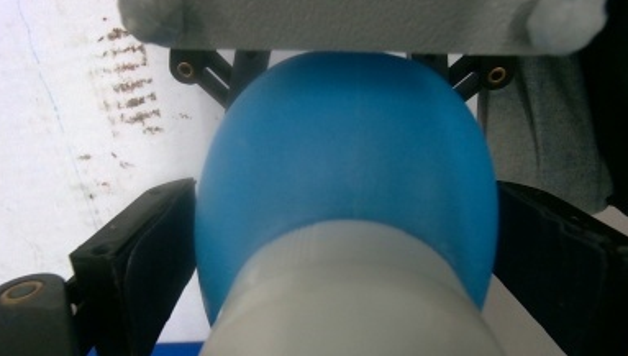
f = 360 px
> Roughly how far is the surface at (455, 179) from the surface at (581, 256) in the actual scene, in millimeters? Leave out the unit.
28
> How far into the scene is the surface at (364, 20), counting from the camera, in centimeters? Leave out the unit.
5.9
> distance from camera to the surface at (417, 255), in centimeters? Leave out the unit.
6.1
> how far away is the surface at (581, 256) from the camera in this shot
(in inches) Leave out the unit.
2.7
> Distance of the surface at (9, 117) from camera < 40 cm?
yes
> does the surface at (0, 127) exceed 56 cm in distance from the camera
no
